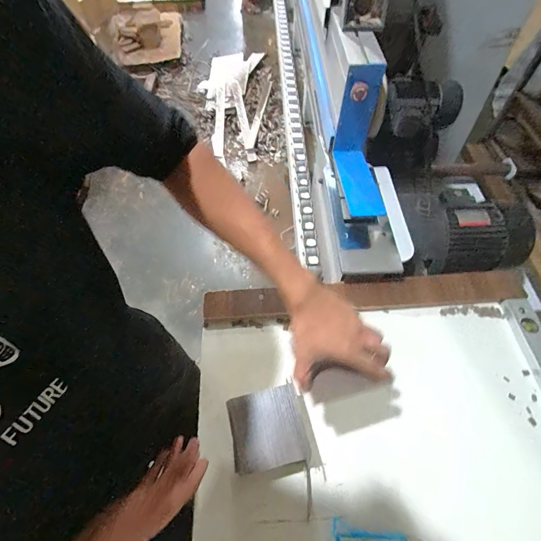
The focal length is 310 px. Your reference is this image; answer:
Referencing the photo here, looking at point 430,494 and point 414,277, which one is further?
point 414,277

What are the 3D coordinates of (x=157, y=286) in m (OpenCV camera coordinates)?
(-0.563, 0.078, 1.540)

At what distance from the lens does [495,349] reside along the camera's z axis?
635 millimetres

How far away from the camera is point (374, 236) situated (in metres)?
0.739

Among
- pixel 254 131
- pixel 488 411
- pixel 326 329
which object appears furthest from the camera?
pixel 254 131

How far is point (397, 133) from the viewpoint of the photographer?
87.8cm

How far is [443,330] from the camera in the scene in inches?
26.15

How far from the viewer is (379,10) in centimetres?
71.3

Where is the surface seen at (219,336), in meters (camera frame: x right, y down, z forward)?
(-0.110, 0.141, 0.661)

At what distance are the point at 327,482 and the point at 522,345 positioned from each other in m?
0.478

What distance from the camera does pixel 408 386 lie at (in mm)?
614

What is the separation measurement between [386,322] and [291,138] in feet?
1.909

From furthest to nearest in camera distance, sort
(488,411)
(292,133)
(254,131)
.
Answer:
(254,131) → (292,133) → (488,411)

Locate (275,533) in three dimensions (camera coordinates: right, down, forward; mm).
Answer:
(7, 420, 492)

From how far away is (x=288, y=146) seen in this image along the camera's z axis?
90.0cm

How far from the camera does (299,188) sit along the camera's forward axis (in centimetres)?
80.2

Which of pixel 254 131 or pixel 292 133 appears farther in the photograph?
pixel 254 131

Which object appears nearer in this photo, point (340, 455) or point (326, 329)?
point (326, 329)

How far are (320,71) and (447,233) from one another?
0.624 m

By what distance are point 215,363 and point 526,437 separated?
1.932ft

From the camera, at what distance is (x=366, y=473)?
21.18 inches

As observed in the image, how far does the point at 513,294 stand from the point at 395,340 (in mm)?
285

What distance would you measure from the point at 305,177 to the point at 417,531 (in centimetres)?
74.9
